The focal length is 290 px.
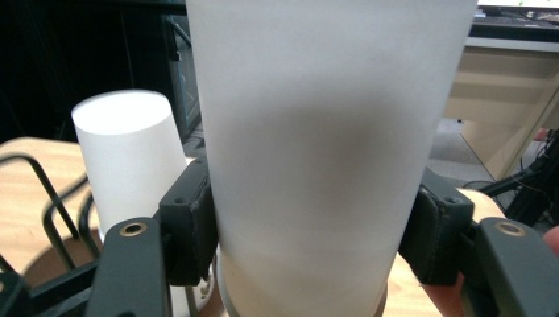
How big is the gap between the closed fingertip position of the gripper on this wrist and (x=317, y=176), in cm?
5.8

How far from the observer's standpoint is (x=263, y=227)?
0.210 ft

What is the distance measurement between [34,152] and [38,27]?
0.926 m

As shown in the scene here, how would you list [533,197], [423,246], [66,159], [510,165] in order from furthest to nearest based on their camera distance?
[510,165] > [533,197] > [66,159] > [423,246]

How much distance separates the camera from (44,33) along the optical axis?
110.2cm

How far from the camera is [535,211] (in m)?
1.194

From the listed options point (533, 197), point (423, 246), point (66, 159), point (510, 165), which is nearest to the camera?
point (423, 246)

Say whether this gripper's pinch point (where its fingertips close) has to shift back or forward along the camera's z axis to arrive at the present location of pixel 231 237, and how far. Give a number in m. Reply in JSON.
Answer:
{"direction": "back", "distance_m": 0.039}

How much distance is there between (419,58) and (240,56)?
0.095ft

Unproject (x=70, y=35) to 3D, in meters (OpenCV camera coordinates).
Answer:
(-0.850, -0.502, 1.161)

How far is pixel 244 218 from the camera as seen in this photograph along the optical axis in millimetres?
66

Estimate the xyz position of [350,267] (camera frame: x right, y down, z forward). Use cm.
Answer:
(1.7, 2.6, 6.8)

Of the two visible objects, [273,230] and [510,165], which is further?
[510,165]

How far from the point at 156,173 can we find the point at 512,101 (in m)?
1.709

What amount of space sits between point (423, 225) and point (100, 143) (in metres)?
0.159

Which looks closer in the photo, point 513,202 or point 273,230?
point 273,230

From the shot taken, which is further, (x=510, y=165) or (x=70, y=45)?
(x=510, y=165)

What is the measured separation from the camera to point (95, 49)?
1.187 meters

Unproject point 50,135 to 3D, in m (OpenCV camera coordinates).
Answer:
(-1.013, -0.101, 1.263)

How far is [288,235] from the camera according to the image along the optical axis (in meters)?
0.063

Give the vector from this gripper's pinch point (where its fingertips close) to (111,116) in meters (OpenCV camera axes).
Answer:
(-0.106, -0.030, 0.052)

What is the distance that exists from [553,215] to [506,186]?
0.559 feet

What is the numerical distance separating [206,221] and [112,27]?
1.342 m

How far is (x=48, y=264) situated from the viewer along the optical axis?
11.39 inches

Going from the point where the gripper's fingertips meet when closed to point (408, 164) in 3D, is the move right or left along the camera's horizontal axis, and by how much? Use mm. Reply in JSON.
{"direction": "right", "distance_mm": 17}

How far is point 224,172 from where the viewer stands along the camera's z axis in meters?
0.063

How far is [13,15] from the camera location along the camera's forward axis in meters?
1.031
